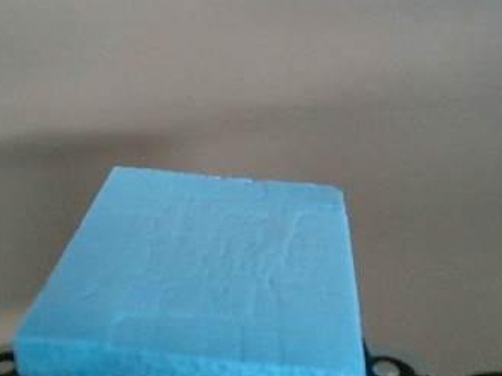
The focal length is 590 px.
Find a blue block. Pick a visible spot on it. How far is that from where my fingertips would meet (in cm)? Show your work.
Where the fingertips would meet: pixel (212, 336), depth ≈ 16.4 cm
Blue block: pixel (188, 338), depth ≈ 10.6 cm
Forward = object depth - fingertip depth = 10.6 - 16.4 = -5.8 cm
Right of the fingertips ≈ -0.1 cm
Down from the fingertips ≈ -2.2 cm
Distance = sqrt(forward^2 + right^2 + down^2) = sqrt((-5.8)^2 + (-0.1)^2 + (-2.2)^2) = 6.2 cm
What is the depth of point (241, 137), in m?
0.251
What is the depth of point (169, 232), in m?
0.132
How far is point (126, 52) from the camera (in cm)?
23.3
